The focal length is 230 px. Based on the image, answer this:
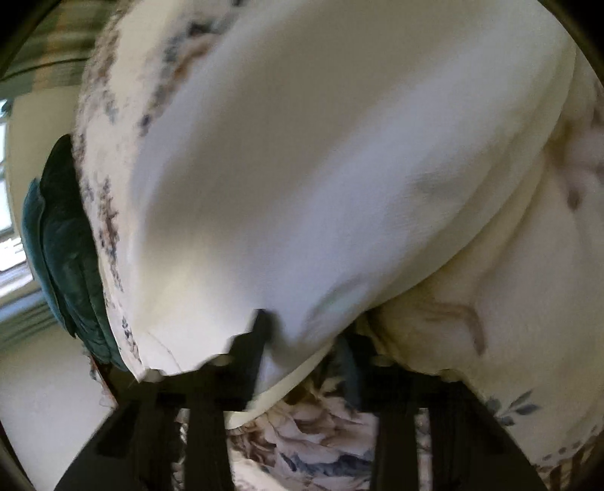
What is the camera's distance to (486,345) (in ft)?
0.28

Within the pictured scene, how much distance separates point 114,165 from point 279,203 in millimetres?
388

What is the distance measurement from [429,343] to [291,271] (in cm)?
8.2

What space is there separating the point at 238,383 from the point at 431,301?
0.09 meters

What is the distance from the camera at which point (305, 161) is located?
0.10 m

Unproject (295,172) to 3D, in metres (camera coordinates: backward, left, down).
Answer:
(-0.099, 0.002, -0.038)

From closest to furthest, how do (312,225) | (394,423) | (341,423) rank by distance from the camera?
(394,423)
(312,225)
(341,423)

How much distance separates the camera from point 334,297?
0.301 ft

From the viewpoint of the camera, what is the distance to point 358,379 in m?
0.06

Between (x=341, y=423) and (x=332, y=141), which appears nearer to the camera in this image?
(x=332, y=141)

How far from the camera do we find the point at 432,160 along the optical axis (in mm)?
66

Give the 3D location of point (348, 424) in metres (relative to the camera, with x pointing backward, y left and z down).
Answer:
(-0.144, -0.038, 0.131)

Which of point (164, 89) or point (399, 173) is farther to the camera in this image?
point (164, 89)

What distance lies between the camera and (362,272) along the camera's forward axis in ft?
0.28

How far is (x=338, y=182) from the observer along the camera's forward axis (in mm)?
87

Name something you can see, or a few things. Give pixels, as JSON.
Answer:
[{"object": "bright window", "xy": [10, 234]}, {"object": "dark teal cushion", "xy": [64, 242]}]

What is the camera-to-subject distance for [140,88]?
0.21 meters
